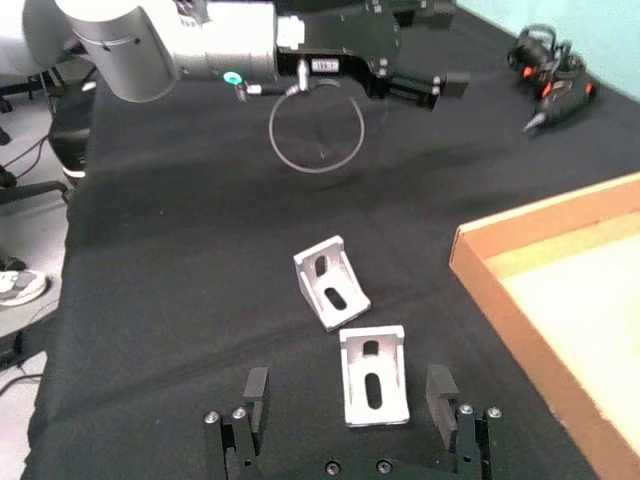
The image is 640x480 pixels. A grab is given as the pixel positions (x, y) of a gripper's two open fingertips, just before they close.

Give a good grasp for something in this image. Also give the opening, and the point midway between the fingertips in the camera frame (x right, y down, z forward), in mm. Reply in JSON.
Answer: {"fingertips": [[295, 309], [366, 272]], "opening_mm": 58, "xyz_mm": [9, 34, 274]}

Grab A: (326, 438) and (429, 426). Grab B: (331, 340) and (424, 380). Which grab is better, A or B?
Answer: B

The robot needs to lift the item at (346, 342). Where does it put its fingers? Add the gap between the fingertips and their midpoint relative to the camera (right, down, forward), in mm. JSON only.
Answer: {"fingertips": [[323, 383], [422, 377]], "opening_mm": 57, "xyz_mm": [31, 81, 228]}

